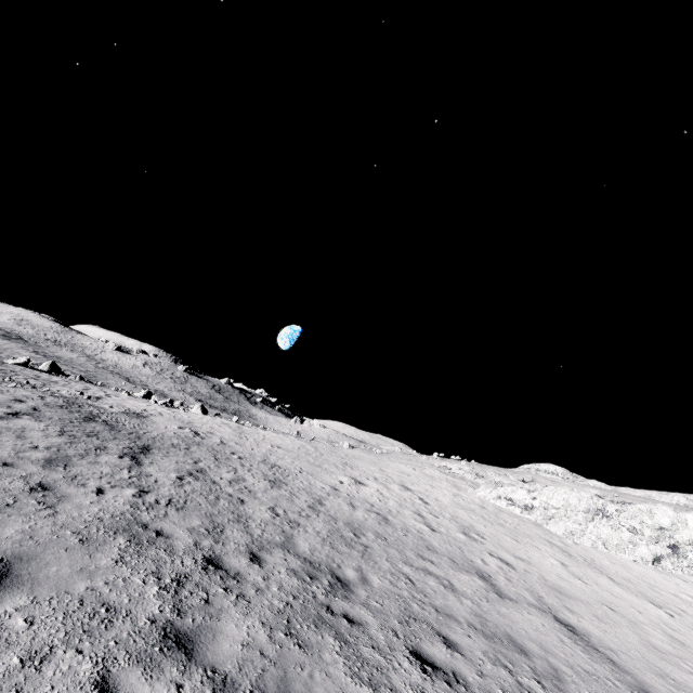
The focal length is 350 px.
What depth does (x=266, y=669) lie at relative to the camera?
4543 millimetres

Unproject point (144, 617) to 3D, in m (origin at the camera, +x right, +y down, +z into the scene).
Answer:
(-2.75, 3.69, 4.71)

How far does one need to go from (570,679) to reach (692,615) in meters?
9.03

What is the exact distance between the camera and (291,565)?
7645mm

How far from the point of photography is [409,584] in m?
8.69

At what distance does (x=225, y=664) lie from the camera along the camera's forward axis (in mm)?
4395

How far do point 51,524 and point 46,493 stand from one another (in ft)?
4.80

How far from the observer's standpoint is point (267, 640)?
5082mm

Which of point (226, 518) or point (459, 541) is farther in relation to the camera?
point (459, 541)

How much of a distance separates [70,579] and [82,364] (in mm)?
80010

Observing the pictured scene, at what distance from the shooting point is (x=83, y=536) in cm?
611

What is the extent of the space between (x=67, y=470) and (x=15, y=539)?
3.88 metres

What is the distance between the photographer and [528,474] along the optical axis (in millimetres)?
29812

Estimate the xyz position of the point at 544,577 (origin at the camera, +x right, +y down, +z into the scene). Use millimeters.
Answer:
(6750, 7897, 11836)

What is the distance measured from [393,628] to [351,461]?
717 inches

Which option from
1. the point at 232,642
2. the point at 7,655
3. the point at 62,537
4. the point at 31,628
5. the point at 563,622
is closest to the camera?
the point at 7,655

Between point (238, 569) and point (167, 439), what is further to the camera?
point (167, 439)

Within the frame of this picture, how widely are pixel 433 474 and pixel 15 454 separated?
22.6 m

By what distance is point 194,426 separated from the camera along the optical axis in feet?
78.2

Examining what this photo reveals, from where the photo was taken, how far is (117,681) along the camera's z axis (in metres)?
3.68

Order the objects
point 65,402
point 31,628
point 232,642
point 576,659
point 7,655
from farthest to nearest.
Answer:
1. point 65,402
2. point 576,659
3. point 232,642
4. point 31,628
5. point 7,655

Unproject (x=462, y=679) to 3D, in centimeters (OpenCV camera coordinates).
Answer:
(192, 550, 572)

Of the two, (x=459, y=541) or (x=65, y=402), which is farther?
(x=65, y=402)
